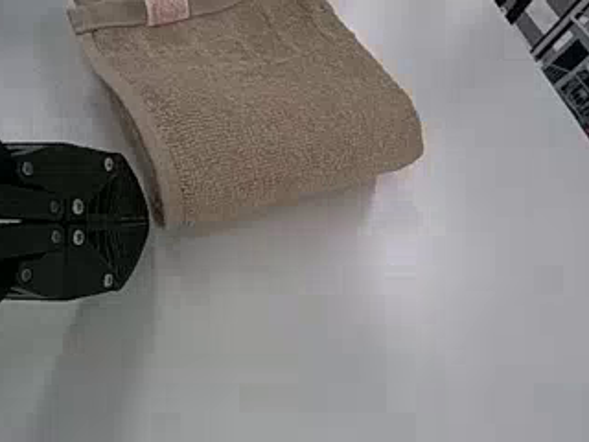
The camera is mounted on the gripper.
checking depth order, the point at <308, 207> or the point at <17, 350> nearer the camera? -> The point at <17, 350>
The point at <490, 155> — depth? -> 38.3 cm
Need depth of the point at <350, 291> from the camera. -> 24.2 cm
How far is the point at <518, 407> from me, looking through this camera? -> 23.6 cm
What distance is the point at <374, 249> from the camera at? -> 26.8 cm
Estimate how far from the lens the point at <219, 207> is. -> 22.4 cm
